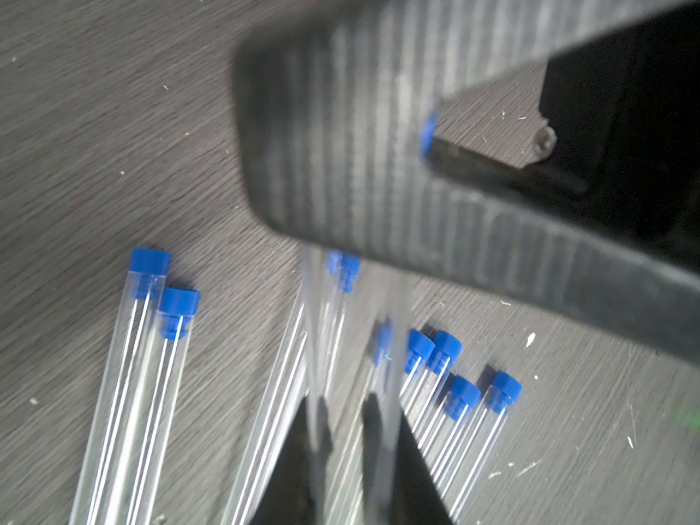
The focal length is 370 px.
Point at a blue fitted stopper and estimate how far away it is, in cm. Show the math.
Location: (465, 395)
Edges: (446, 414), (472, 383)
Apparent size = sqrt((472 - 446)^2 + (414 - 383)^2) = 40 px
Actual size ≈ 2.2 cm
Depth = focal length * actual size / apparent size = 370 * 2.2 / 40 = 20.4 cm
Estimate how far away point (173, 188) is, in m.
0.18
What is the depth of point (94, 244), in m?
0.16
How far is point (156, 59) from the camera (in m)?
0.18
